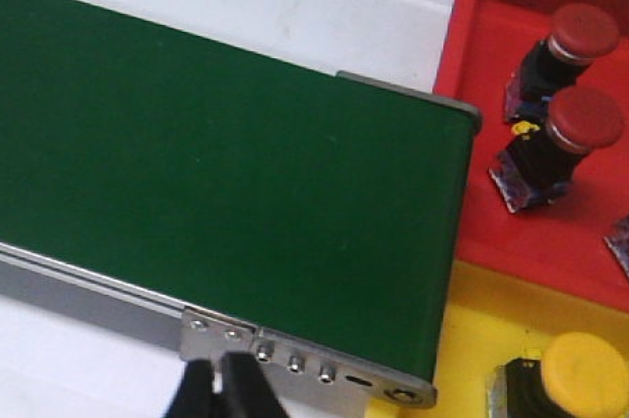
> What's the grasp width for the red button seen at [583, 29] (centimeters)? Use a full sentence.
Edge to edge, the red button seen at [583, 29] spans 3.5 cm.
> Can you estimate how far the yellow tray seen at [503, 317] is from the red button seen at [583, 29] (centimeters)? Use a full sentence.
A string stretched from the red button seen at [583, 29] to the yellow tray seen at [503, 317] would measure 16.4 cm.
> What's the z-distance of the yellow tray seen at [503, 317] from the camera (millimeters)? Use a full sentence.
The yellow tray seen at [503, 317] sits 374 mm from the camera.
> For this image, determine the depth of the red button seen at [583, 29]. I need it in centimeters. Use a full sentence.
From the lens, the red button seen at [583, 29] is about 37.8 cm away.
